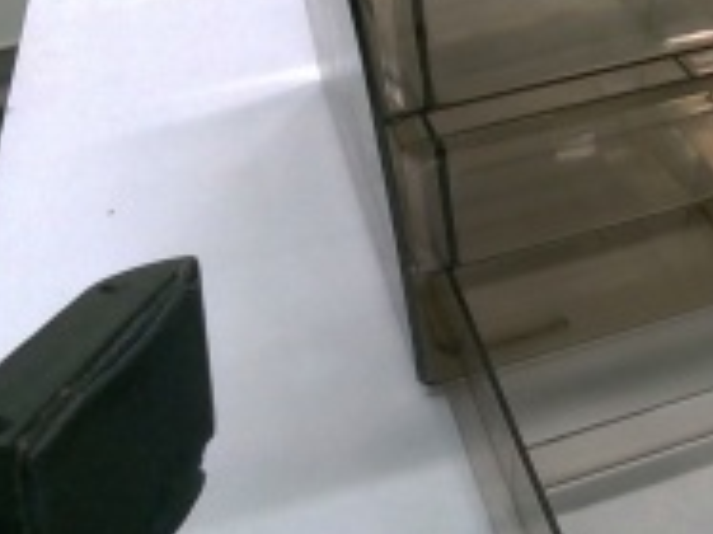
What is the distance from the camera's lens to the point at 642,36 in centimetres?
13.6

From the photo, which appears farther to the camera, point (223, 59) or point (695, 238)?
point (223, 59)

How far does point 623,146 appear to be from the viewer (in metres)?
0.148

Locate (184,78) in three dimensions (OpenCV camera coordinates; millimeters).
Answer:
(-58, -65, 293)

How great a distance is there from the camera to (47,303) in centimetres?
22.7

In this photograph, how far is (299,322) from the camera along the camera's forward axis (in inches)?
8.17

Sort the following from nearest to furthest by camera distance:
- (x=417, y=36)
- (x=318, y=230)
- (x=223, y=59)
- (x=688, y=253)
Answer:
(x=417, y=36) → (x=688, y=253) → (x=318, y=230) → (x=223, y=59)

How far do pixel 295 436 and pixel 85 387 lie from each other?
11.4 cm

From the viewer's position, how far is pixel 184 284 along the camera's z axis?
0.092m

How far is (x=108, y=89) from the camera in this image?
0.969ft

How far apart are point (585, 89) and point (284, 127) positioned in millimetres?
138

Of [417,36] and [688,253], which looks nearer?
[417,36]

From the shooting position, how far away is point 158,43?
0.311 meters

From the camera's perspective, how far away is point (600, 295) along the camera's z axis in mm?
195

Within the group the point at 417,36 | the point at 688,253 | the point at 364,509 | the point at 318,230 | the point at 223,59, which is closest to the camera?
the point at 417,36

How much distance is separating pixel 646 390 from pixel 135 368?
12.9 cm

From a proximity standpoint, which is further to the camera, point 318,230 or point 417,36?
point 318,230

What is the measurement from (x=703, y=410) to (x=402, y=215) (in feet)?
0.263

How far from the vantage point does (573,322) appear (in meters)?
0.192

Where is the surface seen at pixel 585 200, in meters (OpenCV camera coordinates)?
(0.044, -0.013, 0.154)

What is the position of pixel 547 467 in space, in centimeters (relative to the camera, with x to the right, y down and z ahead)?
(4.0, 4.1, 16.8)

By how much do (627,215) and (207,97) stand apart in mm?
168

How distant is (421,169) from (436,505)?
70 millimetres
